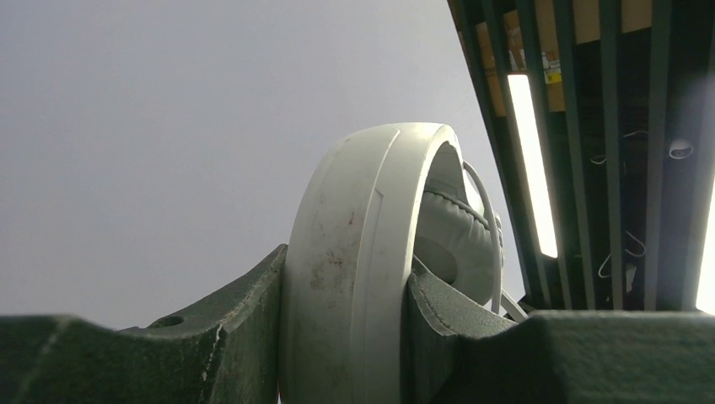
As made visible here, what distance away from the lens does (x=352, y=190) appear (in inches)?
4.61

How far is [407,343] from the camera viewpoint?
0.342 ft

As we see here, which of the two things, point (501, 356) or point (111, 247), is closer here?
point (501, 356)

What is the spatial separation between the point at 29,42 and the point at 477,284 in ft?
1.721

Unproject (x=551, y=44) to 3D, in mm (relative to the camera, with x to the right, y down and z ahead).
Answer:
(746, -634, 1411)

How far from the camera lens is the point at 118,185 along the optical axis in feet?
1.563

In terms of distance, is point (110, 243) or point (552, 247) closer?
point (110, 243)

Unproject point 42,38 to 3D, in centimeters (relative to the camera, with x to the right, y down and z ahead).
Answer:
(-35.6, -18.8, 40.4)

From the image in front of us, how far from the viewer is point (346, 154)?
0.425 feet

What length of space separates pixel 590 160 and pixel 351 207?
5.866ft

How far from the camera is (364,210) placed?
0.368ft

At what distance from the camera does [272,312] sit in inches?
4.37

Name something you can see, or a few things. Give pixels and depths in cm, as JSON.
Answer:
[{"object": "grey-white headset", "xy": [362, 252], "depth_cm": 10.7}]

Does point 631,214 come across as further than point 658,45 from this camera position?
Yes

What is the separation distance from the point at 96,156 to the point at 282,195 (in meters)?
0.255

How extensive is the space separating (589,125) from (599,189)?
1.093 feet

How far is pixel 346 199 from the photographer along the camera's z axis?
0.116 m

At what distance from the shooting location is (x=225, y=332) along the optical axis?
0.071m
